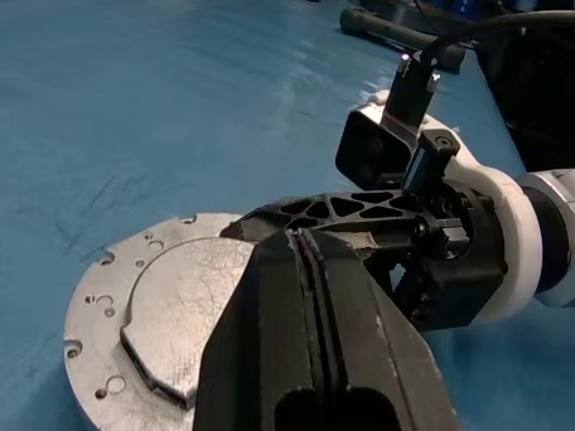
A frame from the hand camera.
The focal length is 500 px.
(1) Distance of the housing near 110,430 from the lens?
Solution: 5.3 in
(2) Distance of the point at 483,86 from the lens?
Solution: 31.1 in
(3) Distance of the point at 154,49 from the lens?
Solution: 18.5 in
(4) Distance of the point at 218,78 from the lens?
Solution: 17.9 in
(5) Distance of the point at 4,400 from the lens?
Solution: 6.1 in
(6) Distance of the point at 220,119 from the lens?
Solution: 15.1 in
